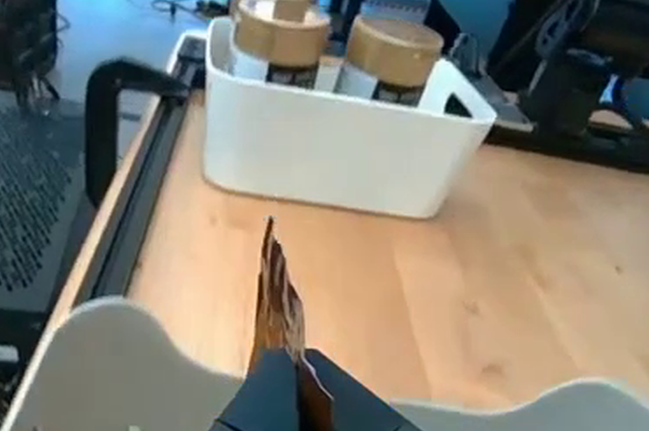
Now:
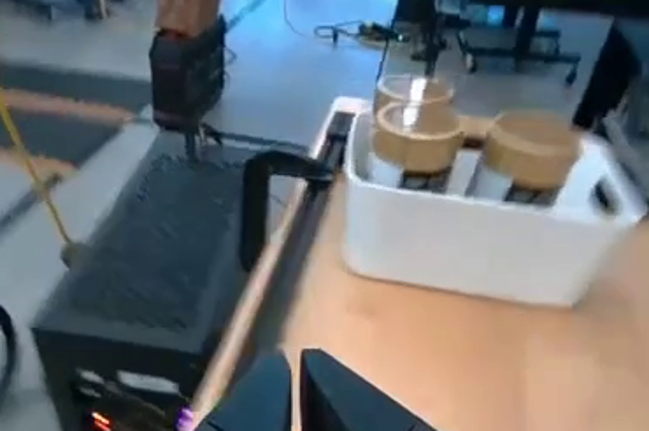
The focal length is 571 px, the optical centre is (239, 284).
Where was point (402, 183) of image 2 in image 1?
[268, 78]
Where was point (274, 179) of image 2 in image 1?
[123, 95]
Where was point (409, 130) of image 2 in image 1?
[275, 17]
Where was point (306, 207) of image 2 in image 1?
[159, 125]
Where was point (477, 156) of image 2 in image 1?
[340, 61]
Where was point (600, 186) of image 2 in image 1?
[455, 95]
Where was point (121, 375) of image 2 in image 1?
out of view
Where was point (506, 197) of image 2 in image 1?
[372, 96]
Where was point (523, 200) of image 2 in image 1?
[390, 100]
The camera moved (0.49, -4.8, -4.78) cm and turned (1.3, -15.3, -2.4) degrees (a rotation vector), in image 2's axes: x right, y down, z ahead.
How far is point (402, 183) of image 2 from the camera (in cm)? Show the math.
In image 1: (268, 78)
Lens distortion: small
Corrected for the turn = (268, 78) rotated by (-1.3, 15.3, 2.4) degrees = (435, 87)
Shift in y = 87 - 183 = -96 px
Pixels from centre = 87 - 284 = -197 px
Depth = (focal length × move down - pixels from centre × move ahead) / shift = (571 × (-4.8) - (-197) × (-4.78)) / (-96) = (-2740.8 - 941.66) / (-96) = -3682.46 / (-96) = 38.4 cm
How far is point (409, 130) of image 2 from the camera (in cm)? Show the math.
In image 1: (275, 17)
Lens distortion: small
Corrected for the turn = (275, 17) rotated by (-1.3, 15.3, 2.4) degrees = (445, 23)
Shift in y = 23 - 130 = -107 px
Pixels from centre = 23 - 284 = -261 px
Depth = (focal length × move down - pixels from centre × move ahead) / shift = (571 × (-4.8) - (-261) × (-4.78)) / (-107) = (-2740.8 - 1247.58) / (-107) = -3988.38 / (-107) = 37.3 cm
